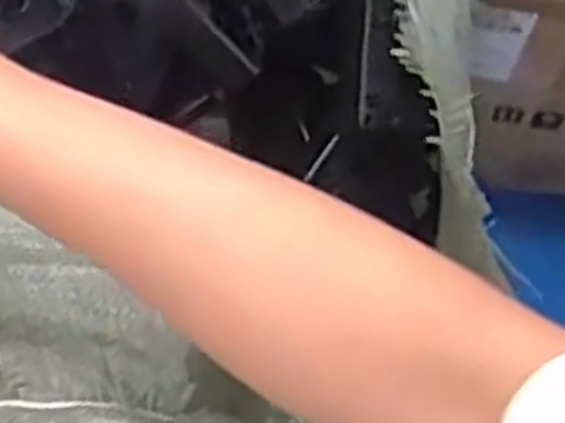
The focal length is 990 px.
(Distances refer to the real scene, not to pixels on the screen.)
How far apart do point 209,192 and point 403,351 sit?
8.6 centimetres

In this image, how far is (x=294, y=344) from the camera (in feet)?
1.151

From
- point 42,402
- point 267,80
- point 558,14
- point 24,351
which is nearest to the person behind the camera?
point 42,402

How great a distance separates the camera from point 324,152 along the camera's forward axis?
1.608 feet

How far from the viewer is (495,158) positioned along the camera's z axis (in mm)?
1087

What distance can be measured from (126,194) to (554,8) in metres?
0.655

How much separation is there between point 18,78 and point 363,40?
169mm

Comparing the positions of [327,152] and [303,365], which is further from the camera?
[327,152]

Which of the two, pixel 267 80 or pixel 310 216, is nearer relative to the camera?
pixel 310 216

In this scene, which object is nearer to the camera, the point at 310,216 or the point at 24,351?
the point at 310,216

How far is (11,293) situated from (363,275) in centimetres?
18.8

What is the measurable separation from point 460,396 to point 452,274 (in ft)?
0.159

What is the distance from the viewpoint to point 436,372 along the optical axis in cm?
33.8

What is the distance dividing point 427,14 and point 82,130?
18.9 centimetres

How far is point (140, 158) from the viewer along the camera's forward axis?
35.6 cm

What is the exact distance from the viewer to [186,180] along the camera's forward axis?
35.2 cm

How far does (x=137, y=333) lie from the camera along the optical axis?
0.459m

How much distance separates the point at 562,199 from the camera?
121.4 cm

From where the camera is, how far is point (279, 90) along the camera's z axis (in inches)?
19.69

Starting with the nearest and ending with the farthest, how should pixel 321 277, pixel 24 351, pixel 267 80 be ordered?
pixel 321 277, pixel 24 351, pixel 267 80

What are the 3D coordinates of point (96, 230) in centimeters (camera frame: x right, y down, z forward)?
(-6.7, 0.7, 35.7)

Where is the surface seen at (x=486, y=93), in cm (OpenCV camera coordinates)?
(20.7, -12.0, 101.5)

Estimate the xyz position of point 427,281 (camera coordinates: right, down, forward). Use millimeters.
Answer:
(51, 25, 358)
